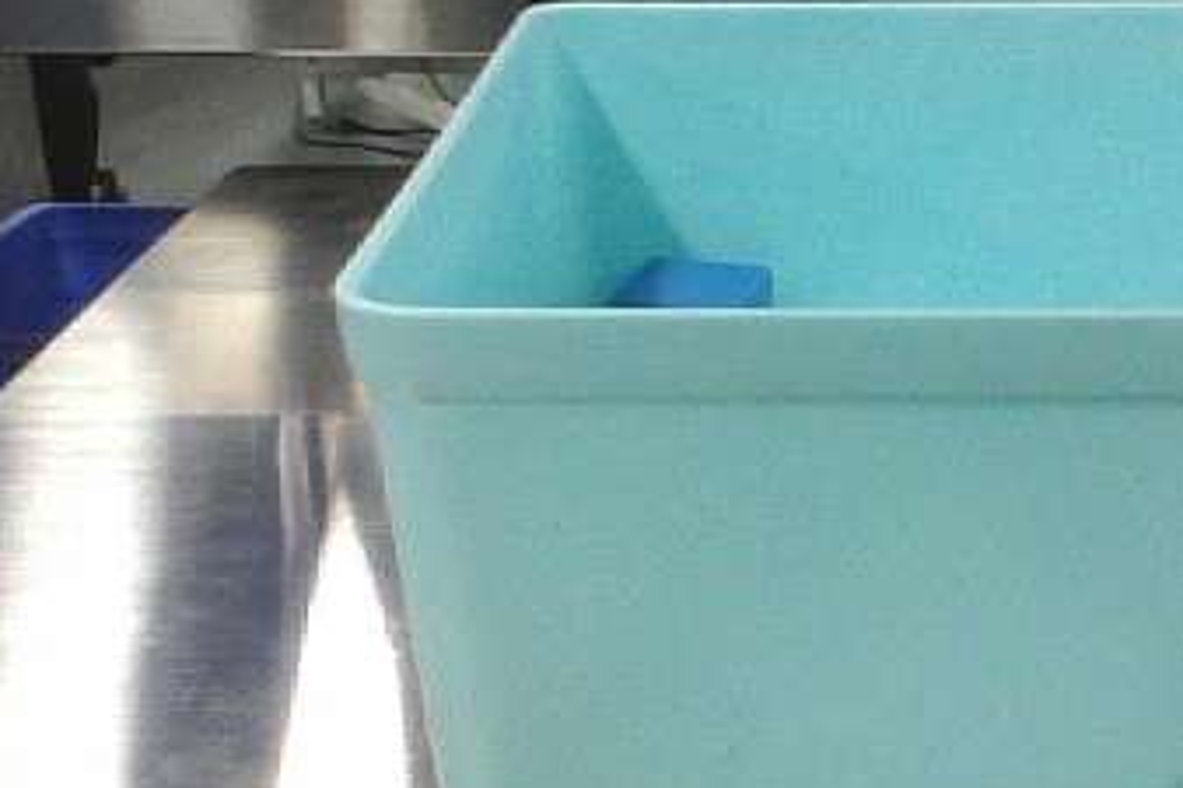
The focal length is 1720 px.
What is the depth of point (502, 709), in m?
0.281
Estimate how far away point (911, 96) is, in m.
0.471
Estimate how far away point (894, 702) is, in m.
0.280
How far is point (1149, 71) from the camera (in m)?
0.465
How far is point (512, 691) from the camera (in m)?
0.279
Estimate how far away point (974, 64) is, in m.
0.468
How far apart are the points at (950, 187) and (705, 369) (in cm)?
24.1
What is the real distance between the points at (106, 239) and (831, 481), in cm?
135.4
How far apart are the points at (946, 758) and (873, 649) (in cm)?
2.4
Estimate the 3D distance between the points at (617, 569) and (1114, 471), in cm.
7.8
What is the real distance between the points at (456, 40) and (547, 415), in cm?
43.3
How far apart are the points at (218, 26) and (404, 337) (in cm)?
46.1
